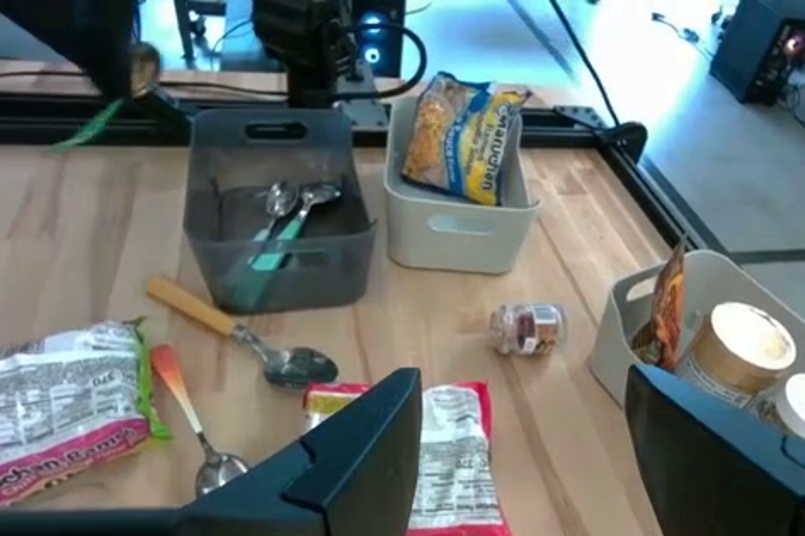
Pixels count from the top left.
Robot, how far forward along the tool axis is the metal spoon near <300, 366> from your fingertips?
around 26.3 cm
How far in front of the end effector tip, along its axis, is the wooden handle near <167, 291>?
around 31.2 cm
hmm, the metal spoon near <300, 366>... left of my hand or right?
left
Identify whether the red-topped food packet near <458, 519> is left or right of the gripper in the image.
left
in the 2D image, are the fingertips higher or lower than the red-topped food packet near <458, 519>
higher
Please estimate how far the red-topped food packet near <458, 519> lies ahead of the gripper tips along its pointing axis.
around 16.7 cm
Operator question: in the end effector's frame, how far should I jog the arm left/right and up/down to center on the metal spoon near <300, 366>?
left by 14.4 cm and down by 12.8 cm
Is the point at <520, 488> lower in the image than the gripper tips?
yep
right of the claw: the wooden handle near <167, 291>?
nope
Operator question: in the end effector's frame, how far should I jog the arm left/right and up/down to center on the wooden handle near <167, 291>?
left by 26.0 cm and down by 8.8 cm
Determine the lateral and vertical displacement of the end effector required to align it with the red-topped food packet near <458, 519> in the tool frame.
left by 2.6 cm and down by 18.1 cm
